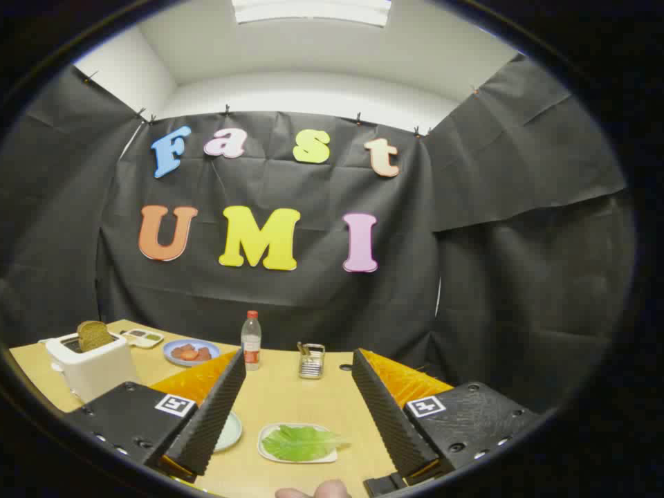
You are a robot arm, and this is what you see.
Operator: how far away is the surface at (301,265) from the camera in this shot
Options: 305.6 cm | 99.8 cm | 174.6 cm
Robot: 99.8 cm
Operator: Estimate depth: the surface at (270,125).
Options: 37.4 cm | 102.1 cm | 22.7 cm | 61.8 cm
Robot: 102.1 cm
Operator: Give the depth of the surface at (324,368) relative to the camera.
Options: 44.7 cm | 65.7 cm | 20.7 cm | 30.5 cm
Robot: 65.7 cm
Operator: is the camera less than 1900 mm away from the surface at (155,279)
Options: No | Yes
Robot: Yes
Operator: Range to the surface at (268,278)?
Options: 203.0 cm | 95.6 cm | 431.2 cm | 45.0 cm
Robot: 95.6 cm
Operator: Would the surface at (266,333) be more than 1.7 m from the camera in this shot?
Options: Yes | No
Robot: No
